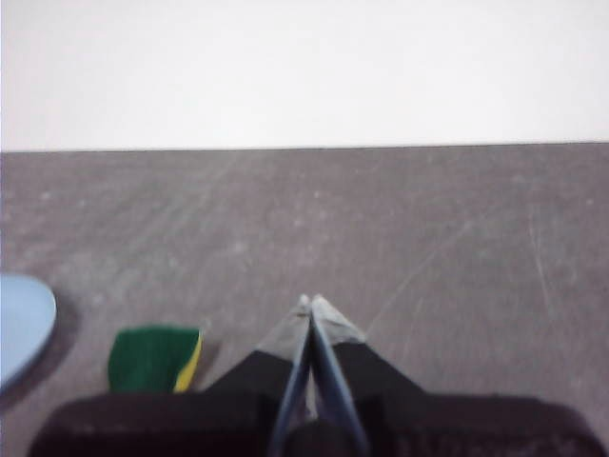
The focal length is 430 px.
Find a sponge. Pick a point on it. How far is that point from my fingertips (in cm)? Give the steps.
Where the fingertips would meet: at (311, 310), depth ≈ 13.4 cm
Sponge: at (153, 357), depth ≈ 32.1 cm
Forward = object depth − fingertip depth = 32.1 − 13.4 = 18.7 cm
Right of the fingertips ≈ -11.8 cm
Down from the fingertips ≈ 7.1 cm
Straight-line distance = √(forward² + right² + down²) = √(18.7² + (-11.8)² + 7.1²) = 23.2 cm
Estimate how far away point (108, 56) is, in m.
0.753
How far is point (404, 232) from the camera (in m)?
0.518
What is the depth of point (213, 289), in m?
0.443
